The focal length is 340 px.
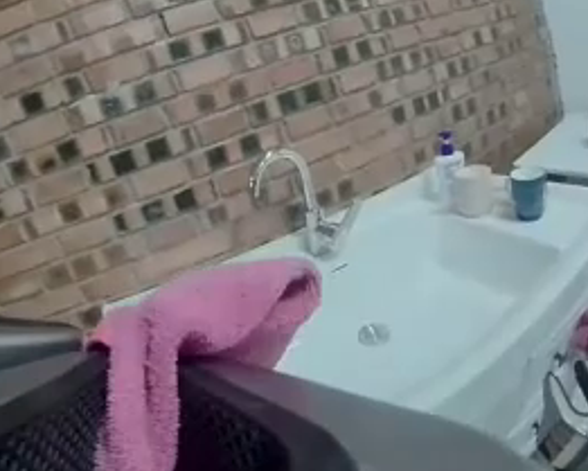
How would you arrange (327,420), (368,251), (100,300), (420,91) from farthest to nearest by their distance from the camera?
1. (420,91)
2. (368,251)
3. (100,300)
4. (327,420)

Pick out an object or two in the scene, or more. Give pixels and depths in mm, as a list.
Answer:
- cloth [149, 458]: 83 mm

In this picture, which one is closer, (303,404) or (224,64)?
(303,404)

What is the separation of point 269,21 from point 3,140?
62.5cm

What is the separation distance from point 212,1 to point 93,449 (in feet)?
2.51

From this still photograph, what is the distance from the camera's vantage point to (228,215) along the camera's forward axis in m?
0.75

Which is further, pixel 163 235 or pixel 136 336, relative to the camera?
pixel 163 235

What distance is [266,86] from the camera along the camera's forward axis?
713 mm

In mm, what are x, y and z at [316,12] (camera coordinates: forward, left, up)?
(727, -86, 501)

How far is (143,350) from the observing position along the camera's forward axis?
0.09 metres

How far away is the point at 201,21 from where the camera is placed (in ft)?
1.99

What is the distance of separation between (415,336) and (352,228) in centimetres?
30.8

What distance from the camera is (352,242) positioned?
0.83m

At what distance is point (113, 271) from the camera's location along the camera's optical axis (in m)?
0.66

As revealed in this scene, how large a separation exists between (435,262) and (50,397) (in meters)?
0.79

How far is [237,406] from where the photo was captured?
0.253 feet

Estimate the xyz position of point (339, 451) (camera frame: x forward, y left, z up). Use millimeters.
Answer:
(64, -11, -40)

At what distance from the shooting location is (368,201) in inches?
35.99
